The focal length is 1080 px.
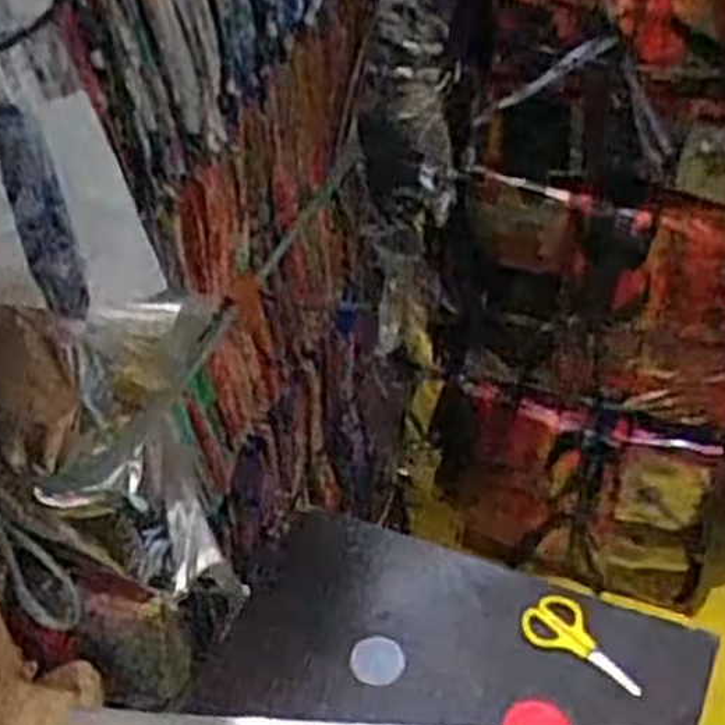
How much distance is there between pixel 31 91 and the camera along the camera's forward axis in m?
0.668

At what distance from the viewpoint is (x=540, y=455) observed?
1.632 metres

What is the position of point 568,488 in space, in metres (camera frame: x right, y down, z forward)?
(0.318, 0.197, 1.660)

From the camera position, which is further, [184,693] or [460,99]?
[460,99]

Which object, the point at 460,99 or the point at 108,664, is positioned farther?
the point at 460,99

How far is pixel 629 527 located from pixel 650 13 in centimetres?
84.3

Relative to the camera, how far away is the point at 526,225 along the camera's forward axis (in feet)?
4.475

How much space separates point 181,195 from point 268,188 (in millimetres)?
191

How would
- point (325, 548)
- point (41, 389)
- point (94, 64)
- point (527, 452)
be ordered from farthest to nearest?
point (527, 452)
point (325, 548)
point (41, 389)
point (94, 64)

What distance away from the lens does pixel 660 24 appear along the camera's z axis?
3.598ft

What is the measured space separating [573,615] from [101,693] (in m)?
0.459

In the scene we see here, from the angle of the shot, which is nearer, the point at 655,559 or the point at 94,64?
the point at 94,64

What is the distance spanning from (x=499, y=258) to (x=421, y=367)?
237 mm

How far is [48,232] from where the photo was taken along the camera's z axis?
0.699 meters

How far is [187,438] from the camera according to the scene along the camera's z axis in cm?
99.4

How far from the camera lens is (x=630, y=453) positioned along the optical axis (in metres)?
1.569

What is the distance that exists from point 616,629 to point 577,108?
60.5 centimetres

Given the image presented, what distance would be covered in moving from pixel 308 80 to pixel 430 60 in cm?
31.1

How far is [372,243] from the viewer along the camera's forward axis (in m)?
1.329

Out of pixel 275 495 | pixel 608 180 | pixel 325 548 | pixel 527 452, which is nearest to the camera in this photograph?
pixel 325 548

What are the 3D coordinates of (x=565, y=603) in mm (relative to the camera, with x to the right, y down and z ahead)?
(176, 209, 921)

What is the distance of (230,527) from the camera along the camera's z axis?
108.4 cm

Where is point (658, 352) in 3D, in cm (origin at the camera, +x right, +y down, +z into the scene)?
(39.1, -1.2, 143.6)
